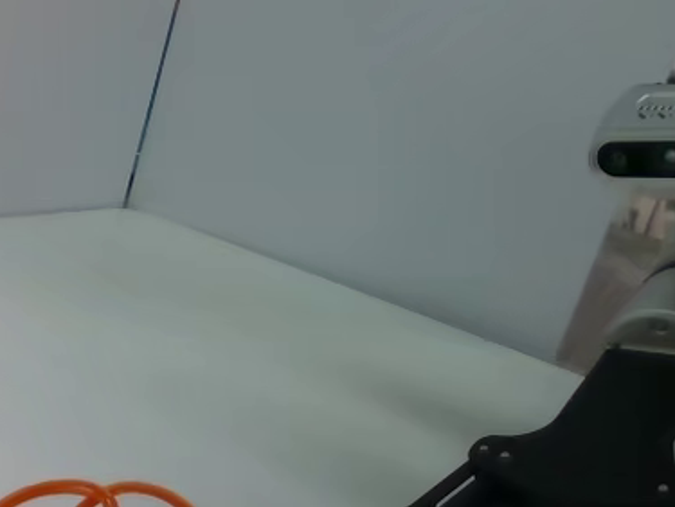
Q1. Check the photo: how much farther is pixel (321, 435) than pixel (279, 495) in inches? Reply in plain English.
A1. It's 3.0 inches farther away.

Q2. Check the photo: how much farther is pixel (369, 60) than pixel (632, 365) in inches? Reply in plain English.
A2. It's 15.3 inches farther away.

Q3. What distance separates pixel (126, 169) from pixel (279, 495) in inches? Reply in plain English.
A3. It's about 18.1 inches.

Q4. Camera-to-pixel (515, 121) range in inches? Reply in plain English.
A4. Looks like 30.6 inches.

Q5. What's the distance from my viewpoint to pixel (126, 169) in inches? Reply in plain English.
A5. About 33.1 inches.

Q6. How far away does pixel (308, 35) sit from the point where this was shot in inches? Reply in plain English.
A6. The camera is 31.8 inches from pixel (308, 35).

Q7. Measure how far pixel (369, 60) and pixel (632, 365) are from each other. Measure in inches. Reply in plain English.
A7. I'd say 17.2 inches.

